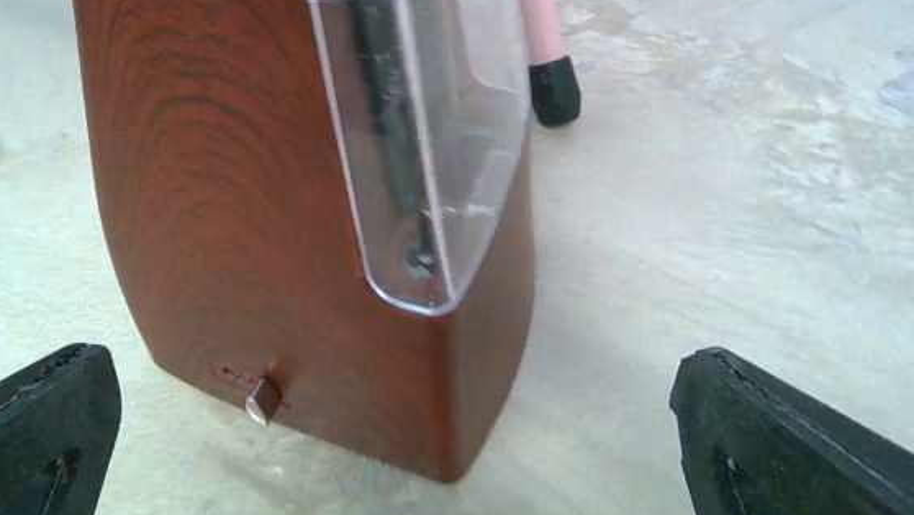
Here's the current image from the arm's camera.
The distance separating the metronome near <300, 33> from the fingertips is 57 mm.
